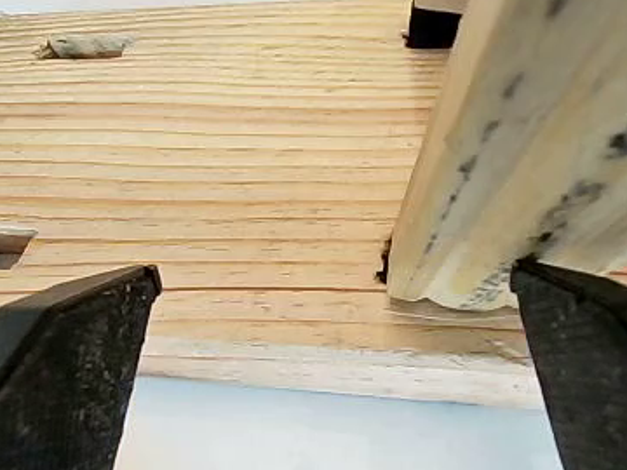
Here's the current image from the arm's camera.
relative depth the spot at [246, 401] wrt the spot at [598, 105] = 0.076 m
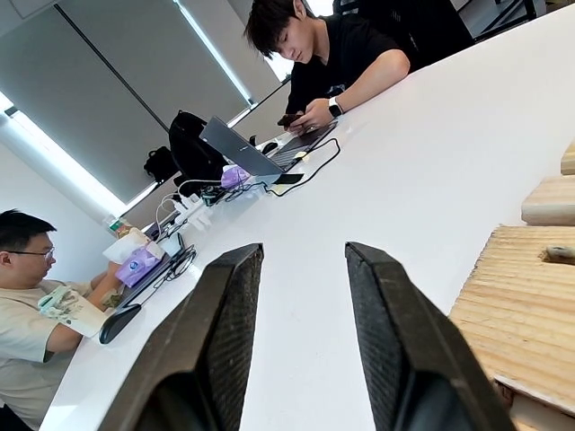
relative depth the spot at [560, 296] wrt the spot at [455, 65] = -0.441 m
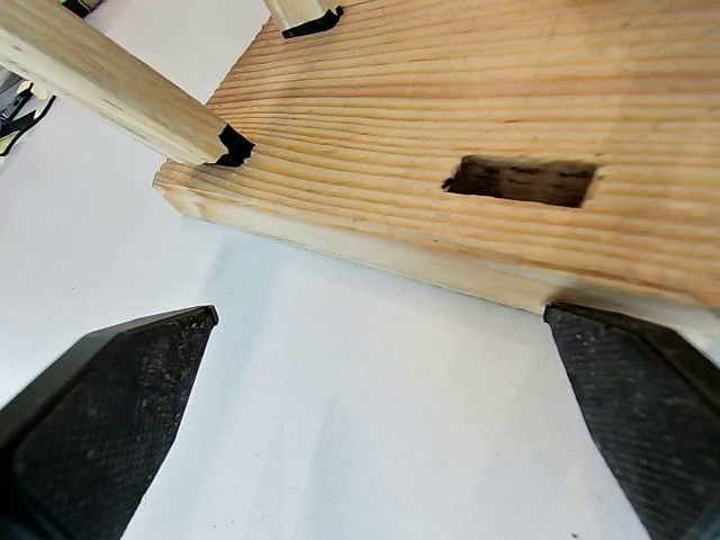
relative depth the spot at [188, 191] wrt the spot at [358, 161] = 0.044 m
